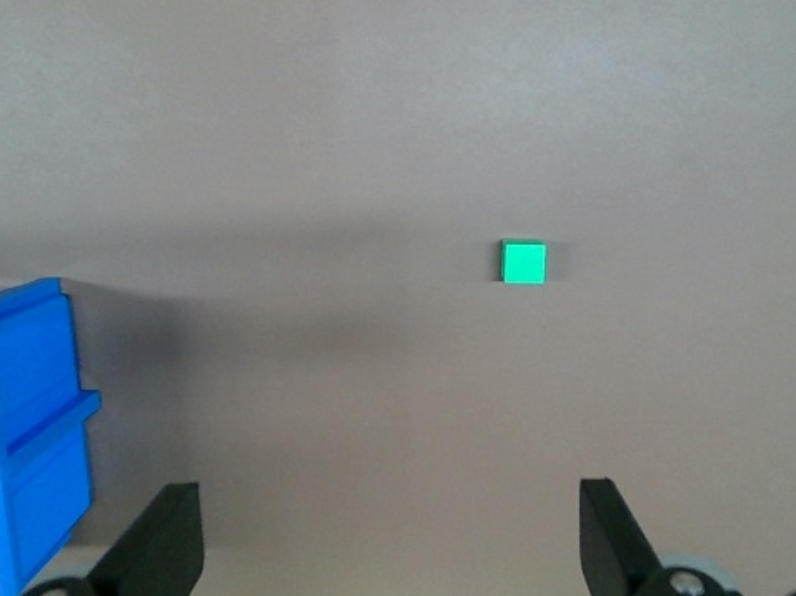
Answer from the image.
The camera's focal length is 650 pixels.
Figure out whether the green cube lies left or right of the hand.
Right.
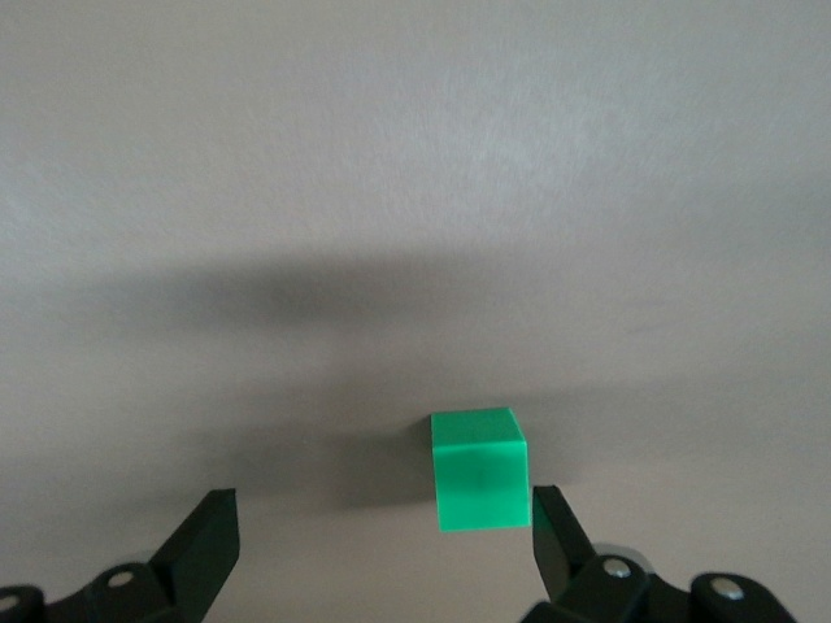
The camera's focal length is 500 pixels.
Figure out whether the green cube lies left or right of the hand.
Right.
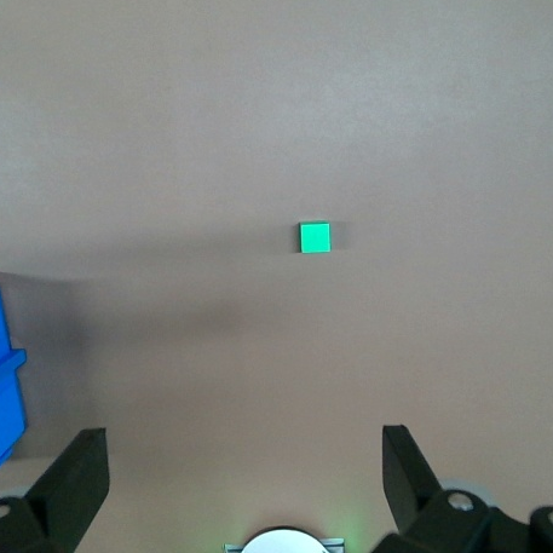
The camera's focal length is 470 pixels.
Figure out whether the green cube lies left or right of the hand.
Right.
